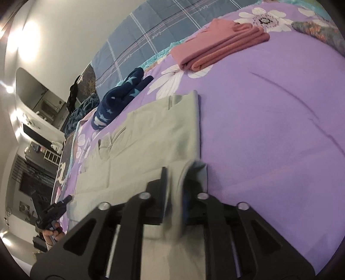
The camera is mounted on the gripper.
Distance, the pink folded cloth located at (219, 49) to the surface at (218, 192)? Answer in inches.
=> Looks like 8.9 in.
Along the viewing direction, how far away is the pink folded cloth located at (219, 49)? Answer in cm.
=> Roughly 18.9 cm from the viewpoint.
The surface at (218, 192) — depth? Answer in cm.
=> Approximately 9.7 cm.
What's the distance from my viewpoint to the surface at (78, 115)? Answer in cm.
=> 101.3 cm, roughly.
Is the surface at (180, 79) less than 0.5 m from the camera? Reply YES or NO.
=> YES
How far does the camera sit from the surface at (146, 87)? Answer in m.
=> About 0.358 m.
